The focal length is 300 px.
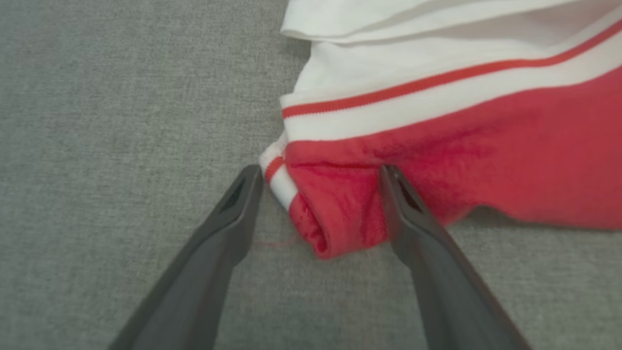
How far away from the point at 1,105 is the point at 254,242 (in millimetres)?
135

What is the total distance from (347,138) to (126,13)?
0.421 feet

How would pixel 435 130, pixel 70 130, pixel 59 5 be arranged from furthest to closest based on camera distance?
pixel 59 5, pixel 70 130, pixel 435 130

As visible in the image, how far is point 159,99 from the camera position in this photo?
0.384 feet

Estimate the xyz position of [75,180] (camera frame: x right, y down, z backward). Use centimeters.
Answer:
(-9.0, 0.2, -10.9)

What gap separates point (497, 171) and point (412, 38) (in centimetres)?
5.9

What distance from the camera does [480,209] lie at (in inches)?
3.87

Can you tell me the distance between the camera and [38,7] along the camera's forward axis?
146 millimetres

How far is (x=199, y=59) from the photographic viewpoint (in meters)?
0.123

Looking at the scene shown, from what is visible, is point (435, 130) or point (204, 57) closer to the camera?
point (435, 130)

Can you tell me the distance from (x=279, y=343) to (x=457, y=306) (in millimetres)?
56

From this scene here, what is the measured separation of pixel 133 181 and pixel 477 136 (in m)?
0.122

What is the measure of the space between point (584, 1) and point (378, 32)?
81mm

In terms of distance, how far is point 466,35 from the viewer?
0.111 metres

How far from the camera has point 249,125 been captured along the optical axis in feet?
0.365

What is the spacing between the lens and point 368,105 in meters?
0.100

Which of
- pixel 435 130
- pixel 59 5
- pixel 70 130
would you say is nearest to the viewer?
pixel 435 130

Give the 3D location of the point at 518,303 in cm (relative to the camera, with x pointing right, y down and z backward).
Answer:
(6.4, 4.0, -9.0)

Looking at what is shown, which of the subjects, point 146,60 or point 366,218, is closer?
point 366,218

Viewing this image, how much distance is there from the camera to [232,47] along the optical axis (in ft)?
0.406

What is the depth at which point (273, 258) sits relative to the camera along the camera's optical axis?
9.7cm

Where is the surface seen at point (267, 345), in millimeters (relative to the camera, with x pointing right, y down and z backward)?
(-13, 52, -92)

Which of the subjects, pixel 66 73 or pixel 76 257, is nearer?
pixel 76 257
